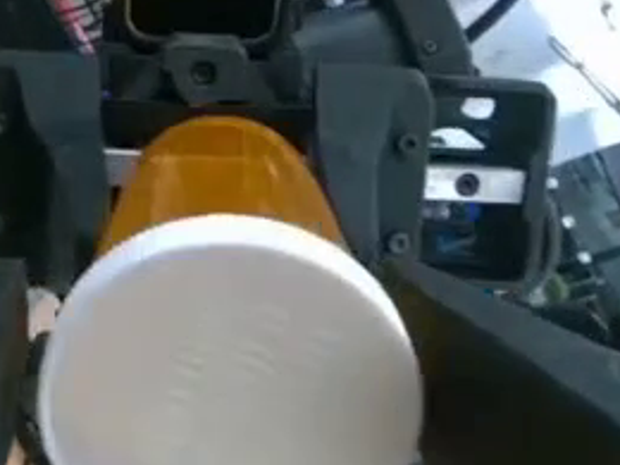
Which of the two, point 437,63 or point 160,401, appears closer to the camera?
point 160,401

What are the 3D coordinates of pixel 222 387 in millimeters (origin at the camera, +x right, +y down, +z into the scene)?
(-10, 17, 86)

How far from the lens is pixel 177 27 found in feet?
0.705

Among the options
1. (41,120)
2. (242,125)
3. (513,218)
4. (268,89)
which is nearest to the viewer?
(242,125)

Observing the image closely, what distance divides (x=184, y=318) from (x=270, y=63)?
145 millimetres

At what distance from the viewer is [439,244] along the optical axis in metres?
0.234

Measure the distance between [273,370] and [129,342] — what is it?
16 millimetres

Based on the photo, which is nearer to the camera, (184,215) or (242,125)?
(184,215)

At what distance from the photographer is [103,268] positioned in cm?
8.1

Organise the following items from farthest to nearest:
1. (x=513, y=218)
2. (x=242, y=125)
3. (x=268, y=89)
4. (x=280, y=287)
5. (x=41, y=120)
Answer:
(x=513, y=218) > (x=268, y=89) > (x=41, y=120) > (x=242, y=125) > (x=280, y=287)

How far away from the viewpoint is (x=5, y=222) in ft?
0.599

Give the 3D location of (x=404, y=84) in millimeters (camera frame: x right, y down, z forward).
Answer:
(22, -36, 194)

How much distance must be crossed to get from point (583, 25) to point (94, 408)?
5.495 m

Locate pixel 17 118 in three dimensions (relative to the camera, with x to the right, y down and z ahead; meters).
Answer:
(-0.070, -0.027, 0.177)

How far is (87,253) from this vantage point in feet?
0.444

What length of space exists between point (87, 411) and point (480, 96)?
165 mm

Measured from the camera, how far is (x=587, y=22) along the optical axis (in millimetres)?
5152

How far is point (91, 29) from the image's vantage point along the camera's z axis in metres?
2.277

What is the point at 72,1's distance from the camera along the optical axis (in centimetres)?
221.1

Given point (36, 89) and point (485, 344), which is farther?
point (36, 89)

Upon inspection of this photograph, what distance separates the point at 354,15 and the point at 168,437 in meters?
0.229

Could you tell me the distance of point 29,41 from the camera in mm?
2055
